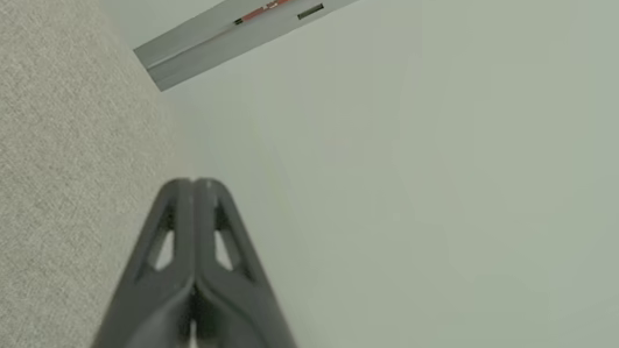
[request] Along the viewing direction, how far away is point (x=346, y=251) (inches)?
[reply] 39.7 inches.
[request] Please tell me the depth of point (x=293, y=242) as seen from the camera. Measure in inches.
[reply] 38.9 inches.
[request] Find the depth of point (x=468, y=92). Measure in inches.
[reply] 33.6 inches.
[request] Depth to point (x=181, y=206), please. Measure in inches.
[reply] 3.6 inches.
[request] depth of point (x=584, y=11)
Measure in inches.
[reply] 31.6 inches.
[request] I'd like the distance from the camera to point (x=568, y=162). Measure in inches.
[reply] 36.9 inches.
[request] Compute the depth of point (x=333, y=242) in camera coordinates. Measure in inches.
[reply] 39.2 inches.
